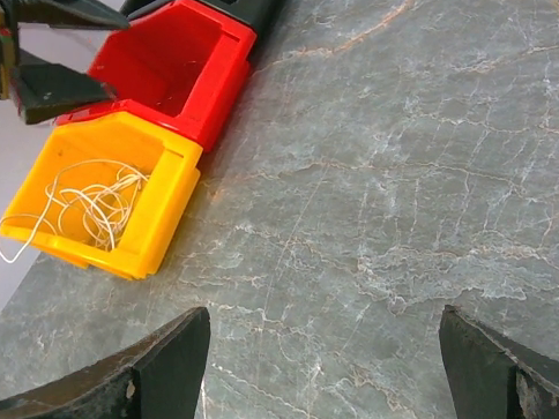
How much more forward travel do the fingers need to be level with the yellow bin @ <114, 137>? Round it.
10in
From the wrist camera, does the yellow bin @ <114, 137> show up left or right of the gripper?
Left
